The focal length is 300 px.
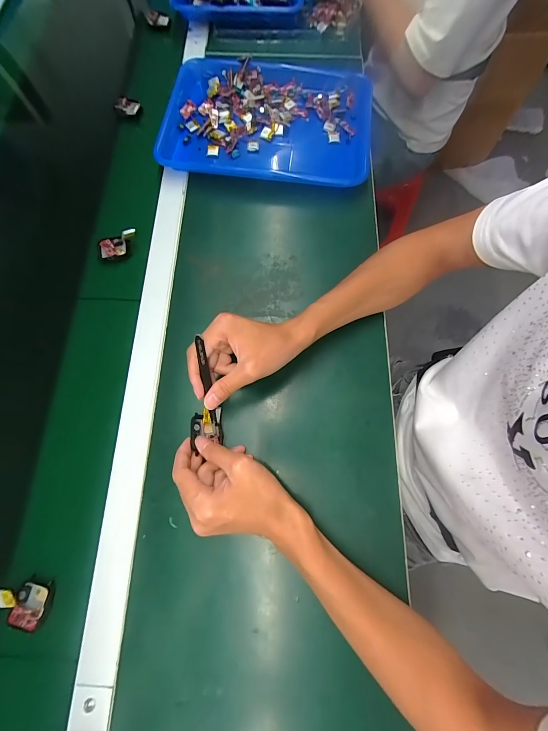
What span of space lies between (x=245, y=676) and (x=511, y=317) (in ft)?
1.514

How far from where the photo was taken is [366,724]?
0.972 feet

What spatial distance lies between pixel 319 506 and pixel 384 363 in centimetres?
19.8

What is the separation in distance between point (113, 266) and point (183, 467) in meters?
0.319

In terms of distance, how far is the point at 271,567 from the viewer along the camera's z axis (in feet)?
1.088

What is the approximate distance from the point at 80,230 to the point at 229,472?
27.09 inches

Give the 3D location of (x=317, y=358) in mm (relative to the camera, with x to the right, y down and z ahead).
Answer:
(57, -9, 403)

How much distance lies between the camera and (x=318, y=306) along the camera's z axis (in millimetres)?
351

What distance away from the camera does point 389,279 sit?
37.5 centimetres

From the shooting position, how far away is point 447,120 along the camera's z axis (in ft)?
2.374

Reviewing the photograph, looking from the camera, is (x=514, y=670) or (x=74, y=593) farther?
(x=514, y=670)

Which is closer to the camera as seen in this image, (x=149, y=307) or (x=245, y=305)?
(x=245, y=305)

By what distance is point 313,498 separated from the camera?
35.5cm

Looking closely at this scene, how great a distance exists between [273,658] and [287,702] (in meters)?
0.039

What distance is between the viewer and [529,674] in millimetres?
867

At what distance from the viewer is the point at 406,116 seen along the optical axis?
2.293 ft

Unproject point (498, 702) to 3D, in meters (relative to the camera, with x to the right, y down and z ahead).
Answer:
(0.183, 0.275, 0.248)

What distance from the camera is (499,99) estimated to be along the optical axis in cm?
110.7

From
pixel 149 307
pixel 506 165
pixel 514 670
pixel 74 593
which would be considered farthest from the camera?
pixel 506 165

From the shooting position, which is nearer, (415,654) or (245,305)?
(415,654)

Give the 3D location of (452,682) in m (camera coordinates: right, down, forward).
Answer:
(0.147, 0.261, 0.250)

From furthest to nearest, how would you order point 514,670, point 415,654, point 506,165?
1. point 506,165
2. point 514,670
3. point 415,654

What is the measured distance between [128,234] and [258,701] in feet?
1.887
